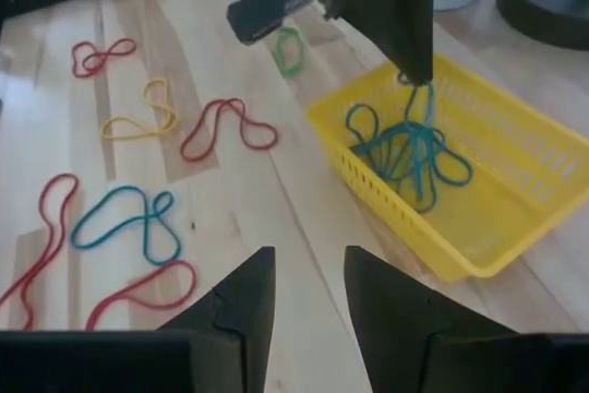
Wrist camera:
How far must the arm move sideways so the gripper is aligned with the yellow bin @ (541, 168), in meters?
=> 0.160 right
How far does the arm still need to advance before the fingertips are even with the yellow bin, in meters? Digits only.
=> 0.125
